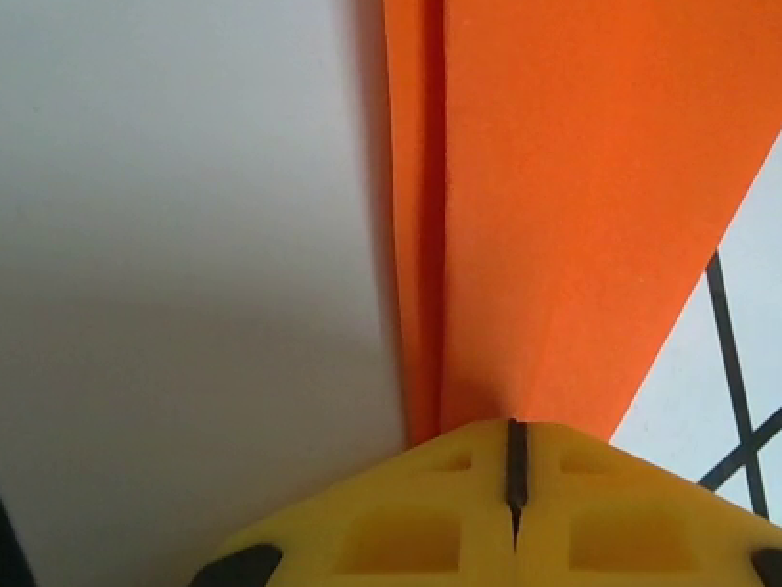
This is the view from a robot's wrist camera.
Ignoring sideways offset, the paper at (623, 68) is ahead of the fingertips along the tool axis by 3.8 centimeters.
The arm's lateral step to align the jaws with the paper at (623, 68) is 1.6 centimeters to the right.
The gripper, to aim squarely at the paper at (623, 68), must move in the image up.
